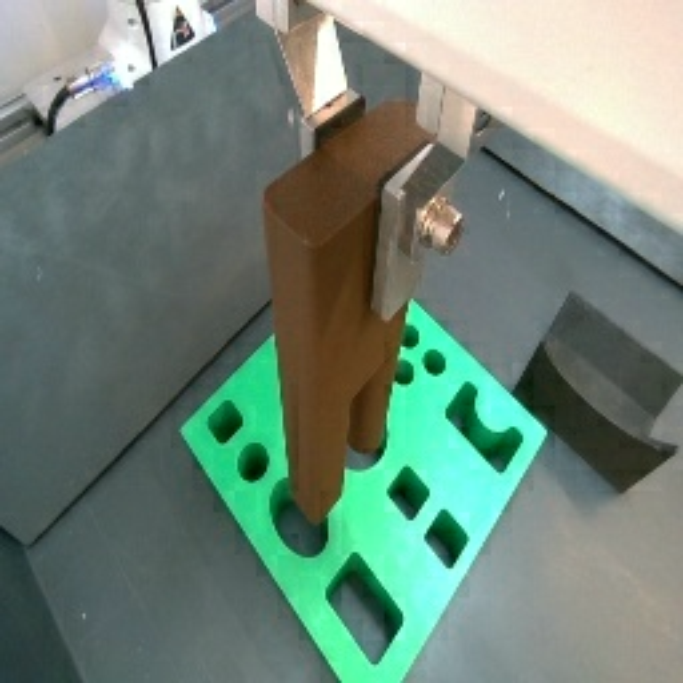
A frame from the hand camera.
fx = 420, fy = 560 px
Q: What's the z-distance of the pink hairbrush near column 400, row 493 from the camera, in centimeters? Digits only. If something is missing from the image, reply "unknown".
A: unknown
Q: Can you tell how far the point at column 593, row 628 is from the camera, in centimeters? Digits only.
A: 35.0
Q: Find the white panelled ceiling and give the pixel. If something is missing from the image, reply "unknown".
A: unknown
